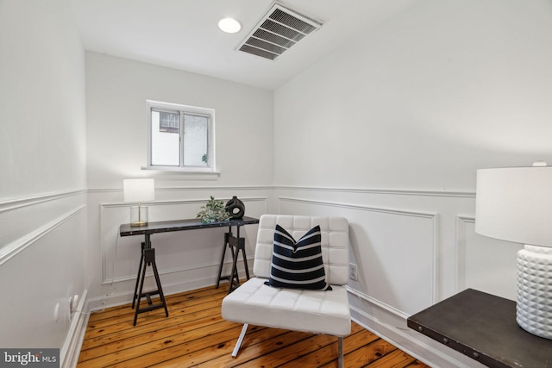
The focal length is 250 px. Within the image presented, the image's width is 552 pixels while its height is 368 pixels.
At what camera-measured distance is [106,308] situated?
8.05ft

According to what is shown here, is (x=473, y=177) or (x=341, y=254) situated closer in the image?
(x=473, y=177)

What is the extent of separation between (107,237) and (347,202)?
2330 mm

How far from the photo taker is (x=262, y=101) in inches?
133

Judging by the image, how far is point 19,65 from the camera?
0.93 meters

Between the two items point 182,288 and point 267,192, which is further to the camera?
point 267,192

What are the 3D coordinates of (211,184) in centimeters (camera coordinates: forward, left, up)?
(304, 77, 0)

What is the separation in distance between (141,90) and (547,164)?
10.4 ft

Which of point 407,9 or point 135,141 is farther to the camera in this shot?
point 135,141

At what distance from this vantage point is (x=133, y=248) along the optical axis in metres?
2.60

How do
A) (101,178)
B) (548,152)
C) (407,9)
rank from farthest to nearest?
(101,178), (407,9), (548,152)

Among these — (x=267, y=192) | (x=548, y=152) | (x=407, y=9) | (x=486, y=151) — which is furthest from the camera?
(x=267, y=192)

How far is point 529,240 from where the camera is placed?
89cm

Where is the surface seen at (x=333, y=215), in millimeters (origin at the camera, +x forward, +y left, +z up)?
(2451, -553, -299)

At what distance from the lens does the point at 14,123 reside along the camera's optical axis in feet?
2.89

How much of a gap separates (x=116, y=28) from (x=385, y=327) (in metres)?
3.20

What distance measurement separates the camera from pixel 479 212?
1.06 metres

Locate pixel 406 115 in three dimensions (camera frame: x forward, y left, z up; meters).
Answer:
(1.83, -0.94, 0.49)

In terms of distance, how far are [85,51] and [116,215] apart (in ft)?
5.19

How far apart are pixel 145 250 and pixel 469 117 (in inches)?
104

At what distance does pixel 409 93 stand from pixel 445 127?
370mm

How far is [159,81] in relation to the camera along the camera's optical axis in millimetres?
2734

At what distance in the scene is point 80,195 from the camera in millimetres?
2080
